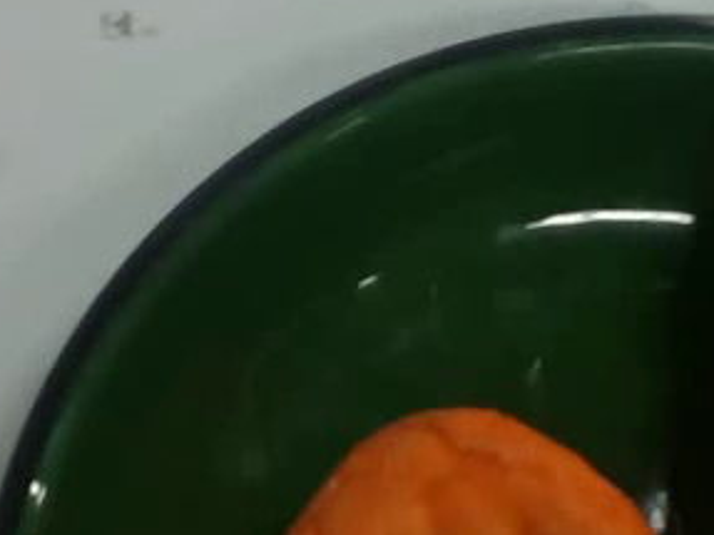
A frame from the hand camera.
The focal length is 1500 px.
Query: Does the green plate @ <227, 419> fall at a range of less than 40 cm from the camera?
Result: Yes
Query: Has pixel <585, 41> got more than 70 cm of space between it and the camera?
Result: No
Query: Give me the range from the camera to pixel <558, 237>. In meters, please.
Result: Approximately 0.280 m
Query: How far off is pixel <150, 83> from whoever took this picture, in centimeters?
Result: Approximately 29.4 cm
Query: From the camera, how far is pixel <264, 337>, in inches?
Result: Approximately 10.5 in
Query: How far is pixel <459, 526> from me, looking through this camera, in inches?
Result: Approximately 8.7 in
